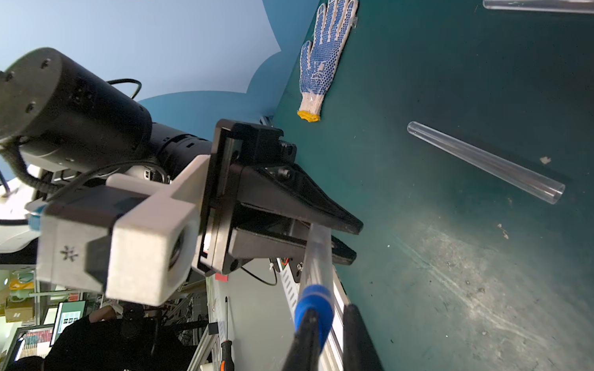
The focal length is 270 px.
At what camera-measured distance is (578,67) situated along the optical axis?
16.9 centimetres

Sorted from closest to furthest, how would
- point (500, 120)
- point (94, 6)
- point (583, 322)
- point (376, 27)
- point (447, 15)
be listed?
point (583, 322), point (500, 120), point (447, 15), point (376, 27), point (94, 6)

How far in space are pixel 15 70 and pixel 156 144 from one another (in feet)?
0.261

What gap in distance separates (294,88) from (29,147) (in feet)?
1.518

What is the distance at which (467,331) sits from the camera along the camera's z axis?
0.219 metres

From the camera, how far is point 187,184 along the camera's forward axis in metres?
0.155

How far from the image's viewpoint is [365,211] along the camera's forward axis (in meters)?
0.339

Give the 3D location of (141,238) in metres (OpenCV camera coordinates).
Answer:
(-0.052, 0.017, 0.098)

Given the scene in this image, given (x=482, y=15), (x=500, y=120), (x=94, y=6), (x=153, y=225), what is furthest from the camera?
(x=94, y=6)

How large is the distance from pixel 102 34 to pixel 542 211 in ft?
2.322

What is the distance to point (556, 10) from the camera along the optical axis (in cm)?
18.2

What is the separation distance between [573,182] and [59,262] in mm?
285

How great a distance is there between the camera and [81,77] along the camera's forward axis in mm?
162

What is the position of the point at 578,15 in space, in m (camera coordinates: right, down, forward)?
(0.210, -0.118, 0.171)

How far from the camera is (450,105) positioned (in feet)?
0.826

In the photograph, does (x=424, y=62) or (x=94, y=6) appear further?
(x=94, y=6)

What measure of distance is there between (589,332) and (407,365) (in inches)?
6.10

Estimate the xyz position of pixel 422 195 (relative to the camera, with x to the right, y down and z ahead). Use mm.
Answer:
(135, 9, 270)

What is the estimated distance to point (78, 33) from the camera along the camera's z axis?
522 mm

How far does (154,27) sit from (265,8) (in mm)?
218

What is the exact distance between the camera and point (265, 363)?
0.514 m

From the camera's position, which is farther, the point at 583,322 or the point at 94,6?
the point at 94,6

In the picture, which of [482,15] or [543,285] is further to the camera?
[482,15]
